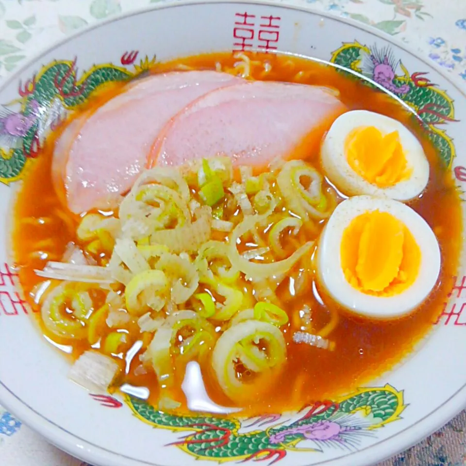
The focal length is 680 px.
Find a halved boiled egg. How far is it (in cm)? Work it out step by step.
Location: (377, 257)
Opposite edges: (329, 219), (427, 295)
Size in the image = sqrt((427 - 329)^2 + (295 - 219)^2) = 124 px
Real size ≈ 4.8 cm
Distance from the camera = focal length * real size / size in the image = 680 * 4.8 / 124 = 26.3 cm
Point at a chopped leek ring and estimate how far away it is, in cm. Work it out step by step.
Location: (248, 357)
Opposite edges: (227, 395), (268, 324)
Size in the image = sqrt((268 - 227)^2 + (395 - 324)^2) = 82 px
Real size ≈ 3.0 cm
Distance from the camera = focal length * real size / size in the image = 680 * 3.0 / 82 = 24.9 cm
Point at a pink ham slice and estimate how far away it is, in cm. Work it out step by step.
Location: (247, 123)
Opposite edges: (154, 145), (340, 103)
Size in the image = sqrt((340 - 154)^2 + (145 - 103)^2) = 191 px
Real size ≈ 8.5 cm
Distance from the camera = focal length * real size / size in the image = 680 * 8.5 / 191 = 30.3 cm
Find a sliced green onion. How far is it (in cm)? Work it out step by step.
Location: (270, 313)
Opposite edges: (254, 307), (288, 320)
Size in the image = sqrt((288 - 254)^2 + (320 - 307)^2) = 36 px
Real size ≈ 1.3 cm
Distance from the camera = focal length * real size / size in the image = 680 * 1.3 / 36 = 24.6 cm
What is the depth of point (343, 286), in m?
0.255
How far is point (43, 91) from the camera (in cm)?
29.0
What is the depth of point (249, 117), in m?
0.303
